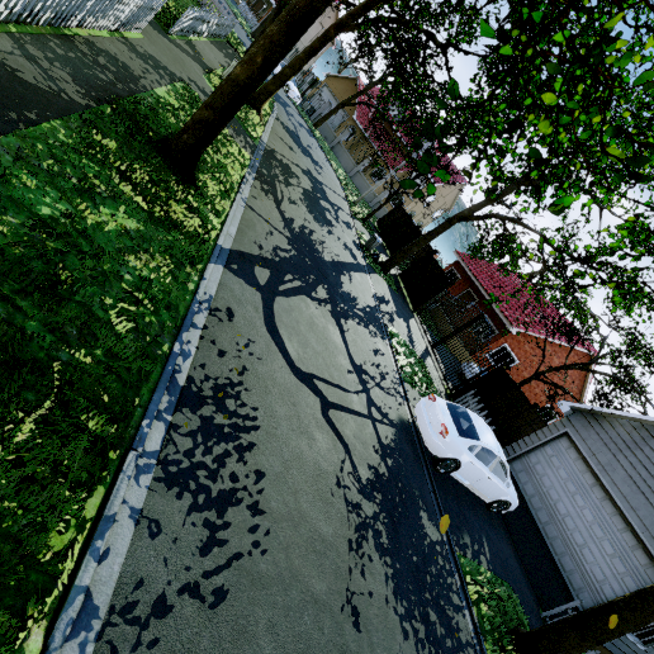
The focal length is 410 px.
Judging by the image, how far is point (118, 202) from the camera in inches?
230

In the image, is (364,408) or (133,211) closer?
(133,211)

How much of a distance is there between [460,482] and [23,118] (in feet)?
37.2

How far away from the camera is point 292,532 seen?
492 centimetres

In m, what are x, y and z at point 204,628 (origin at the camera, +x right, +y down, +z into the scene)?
(-1.02, 2.52, 3.45)

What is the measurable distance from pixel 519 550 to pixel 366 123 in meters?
44.1

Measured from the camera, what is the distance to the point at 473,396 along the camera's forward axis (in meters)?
15.7

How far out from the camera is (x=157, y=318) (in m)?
5.22

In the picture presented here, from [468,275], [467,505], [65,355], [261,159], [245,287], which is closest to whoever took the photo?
[65,355]

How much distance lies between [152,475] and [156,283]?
8.82 ft

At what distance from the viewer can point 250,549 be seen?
4.28m

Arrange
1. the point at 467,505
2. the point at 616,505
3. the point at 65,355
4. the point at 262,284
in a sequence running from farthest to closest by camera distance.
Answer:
the point at 616,505 > the point at 467,505 > the point at 262,284 > the point at 65,355

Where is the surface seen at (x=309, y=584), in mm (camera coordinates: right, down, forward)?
(-187, 2947, 4658)

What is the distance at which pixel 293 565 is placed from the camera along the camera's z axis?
4.63 meters

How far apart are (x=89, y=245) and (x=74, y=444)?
8.22ft

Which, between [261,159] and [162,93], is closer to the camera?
[162,93]

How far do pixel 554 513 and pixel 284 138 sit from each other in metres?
20.2

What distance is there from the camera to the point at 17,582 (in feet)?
8.48

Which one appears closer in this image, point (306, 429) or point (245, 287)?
point (306, 429)

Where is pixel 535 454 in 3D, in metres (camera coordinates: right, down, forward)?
(7.68, 4.67, 14.62)

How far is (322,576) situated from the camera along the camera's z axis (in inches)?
193

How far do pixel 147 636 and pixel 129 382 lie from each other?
7.34 feet

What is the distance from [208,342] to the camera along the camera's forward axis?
581 centimetres
